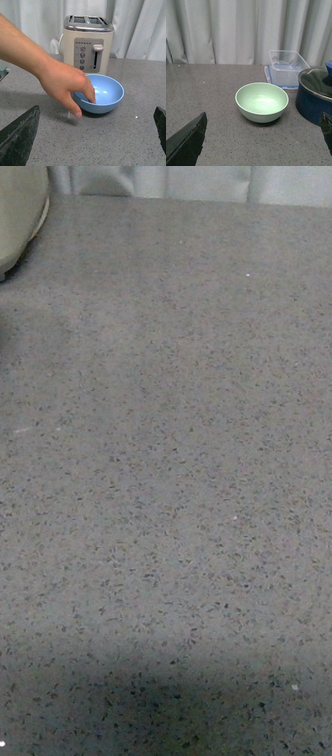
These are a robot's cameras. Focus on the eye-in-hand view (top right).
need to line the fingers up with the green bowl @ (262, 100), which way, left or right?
That's right.
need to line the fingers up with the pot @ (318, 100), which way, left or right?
That's right.
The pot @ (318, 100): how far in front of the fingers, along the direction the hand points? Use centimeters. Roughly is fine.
Roughly 18 cm ahead of the tips.
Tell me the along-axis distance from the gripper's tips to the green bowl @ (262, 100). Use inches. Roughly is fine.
Still 10 in.
